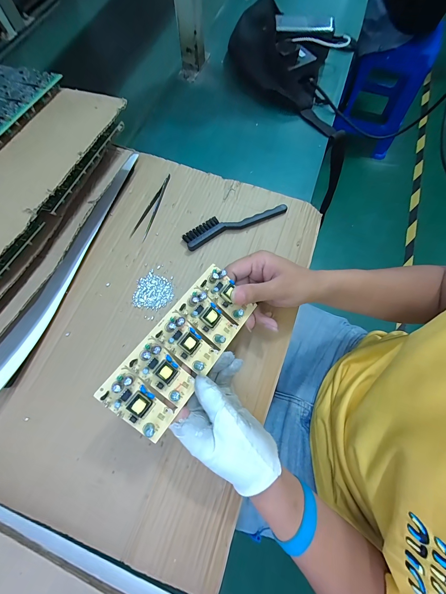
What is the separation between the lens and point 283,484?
0.259m

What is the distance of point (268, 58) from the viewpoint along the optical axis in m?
0.471

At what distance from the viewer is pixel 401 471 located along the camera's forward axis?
0.246 m

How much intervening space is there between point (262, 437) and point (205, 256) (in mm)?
250

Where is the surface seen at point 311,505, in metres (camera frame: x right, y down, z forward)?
(0.094, 0.222, 0.265)

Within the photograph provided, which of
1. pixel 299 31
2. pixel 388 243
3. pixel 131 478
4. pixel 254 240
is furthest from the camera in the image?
pixel 388 243

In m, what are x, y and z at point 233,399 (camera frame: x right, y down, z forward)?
(0.012, 0.117, 0.285)

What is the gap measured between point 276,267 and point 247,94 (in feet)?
1.381

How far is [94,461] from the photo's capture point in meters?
0.284

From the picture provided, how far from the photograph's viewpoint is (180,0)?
428mm

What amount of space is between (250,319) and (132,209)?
0.265 m

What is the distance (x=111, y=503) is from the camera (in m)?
0.268

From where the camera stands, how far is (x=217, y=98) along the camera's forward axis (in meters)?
0.488

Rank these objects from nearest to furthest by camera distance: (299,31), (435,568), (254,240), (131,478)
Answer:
1. (435,568)
2. (131,478)
3. (254,240)
4. (299,31)

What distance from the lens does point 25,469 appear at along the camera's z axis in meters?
0.274

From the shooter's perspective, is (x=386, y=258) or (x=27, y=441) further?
(x=386, y=258)

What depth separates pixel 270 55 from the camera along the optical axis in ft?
1.550

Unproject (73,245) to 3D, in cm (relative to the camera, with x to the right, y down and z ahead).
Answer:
(-21.0, -7.2, 35.2)

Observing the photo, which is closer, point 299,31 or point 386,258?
point 299,31

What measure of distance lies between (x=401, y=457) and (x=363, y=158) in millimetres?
1513

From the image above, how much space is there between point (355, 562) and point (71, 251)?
49.2cm

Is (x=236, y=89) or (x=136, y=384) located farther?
(x=236, y=89)

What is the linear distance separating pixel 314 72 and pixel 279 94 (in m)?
0.096
